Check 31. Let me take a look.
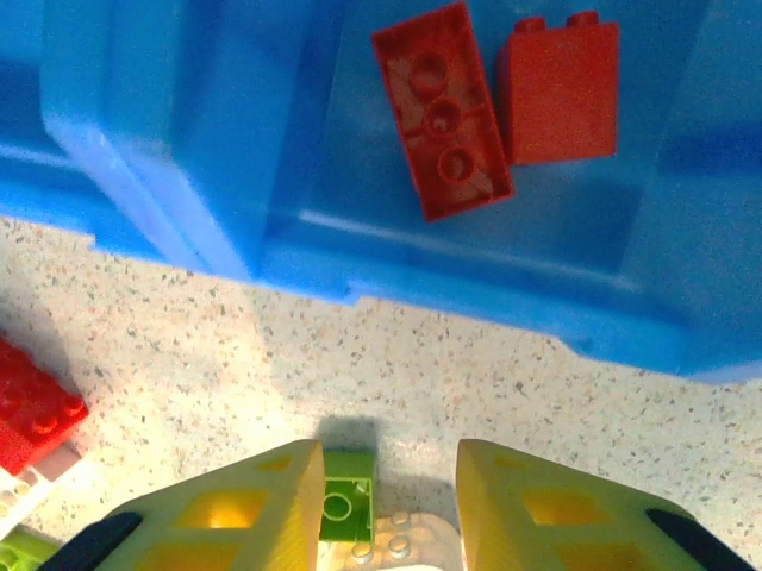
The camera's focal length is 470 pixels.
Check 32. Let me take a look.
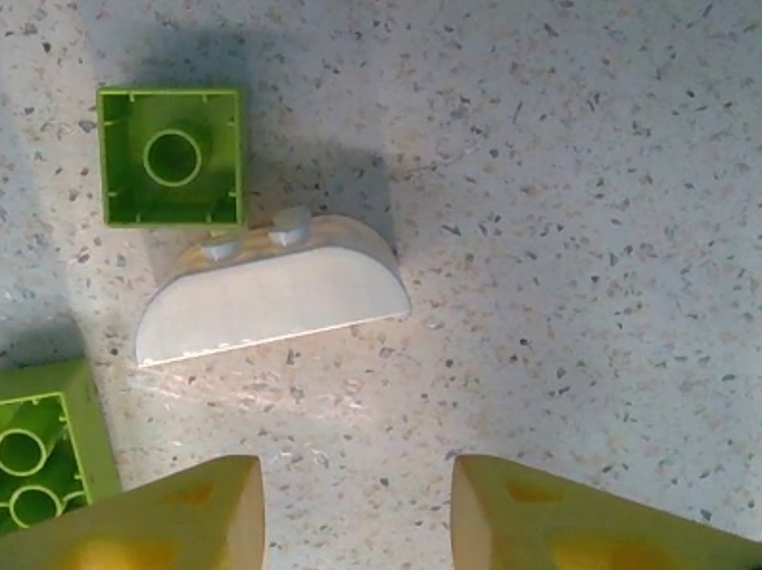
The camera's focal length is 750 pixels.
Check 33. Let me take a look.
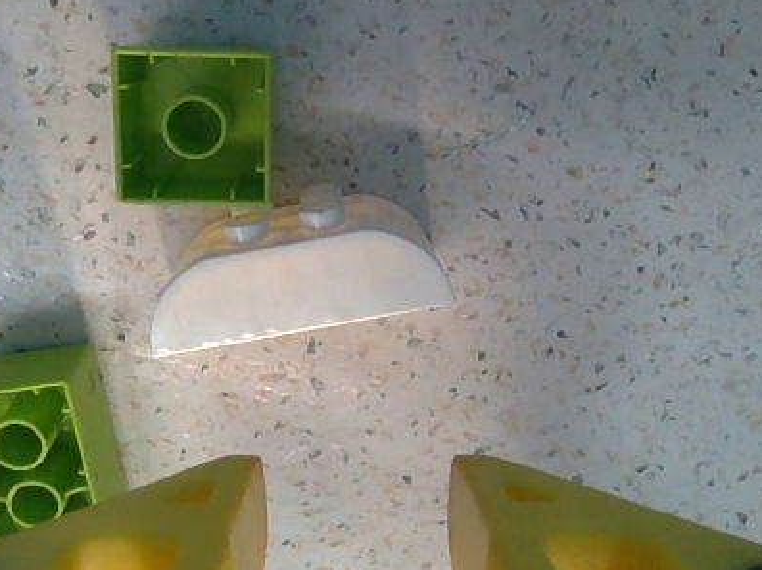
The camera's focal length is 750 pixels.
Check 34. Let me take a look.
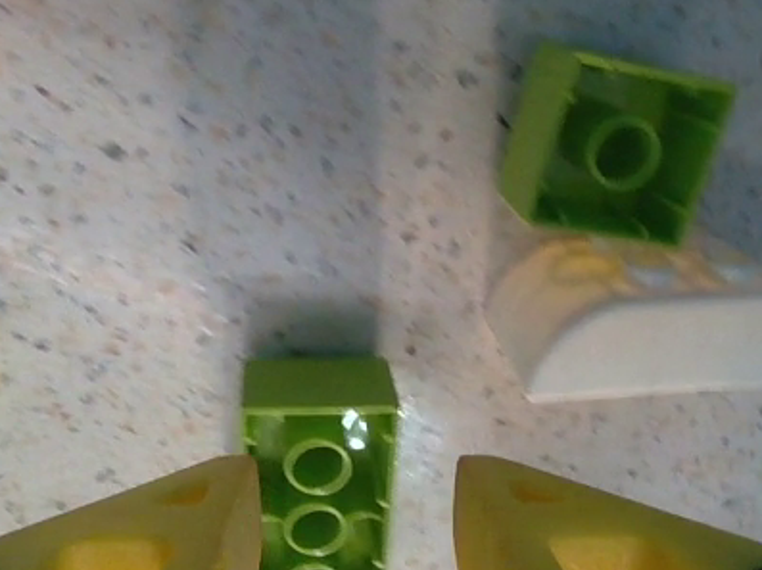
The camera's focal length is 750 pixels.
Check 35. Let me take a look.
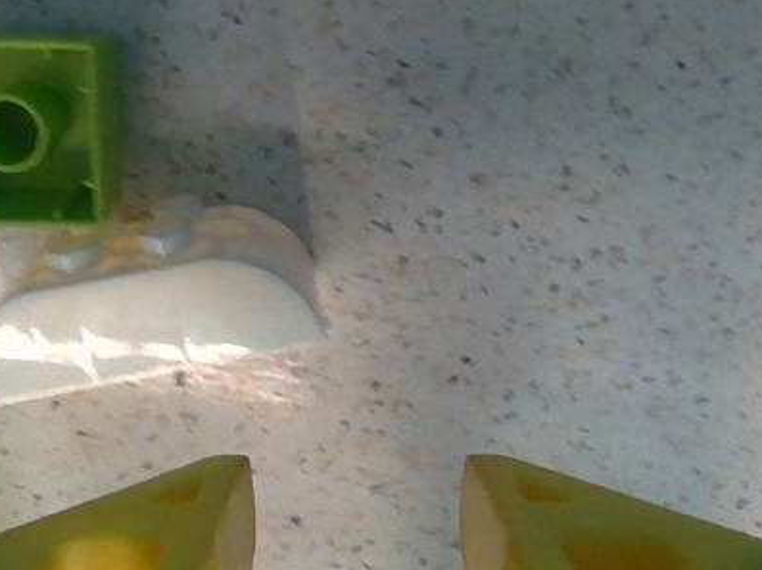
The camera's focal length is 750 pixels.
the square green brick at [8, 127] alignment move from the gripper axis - 6.0 centimeters left and 2.9 centimeters up
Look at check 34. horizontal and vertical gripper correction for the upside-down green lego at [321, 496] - 0.7 centimeters left and 5.0 centimeters down
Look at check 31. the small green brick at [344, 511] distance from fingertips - 12.0 centimeters
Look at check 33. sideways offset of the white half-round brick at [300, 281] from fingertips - 1.1 centimeters left
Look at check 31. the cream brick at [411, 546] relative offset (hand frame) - 1.0 centimeters right, 11.0 centimeters down and 5.8 centimeters forward
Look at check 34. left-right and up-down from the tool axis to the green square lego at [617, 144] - 4.8 centimeters right and 2.3 centimeters up
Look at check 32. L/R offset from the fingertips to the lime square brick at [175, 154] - 4.2 centimeters left
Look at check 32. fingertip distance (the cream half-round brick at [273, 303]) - 7.8 centimeters
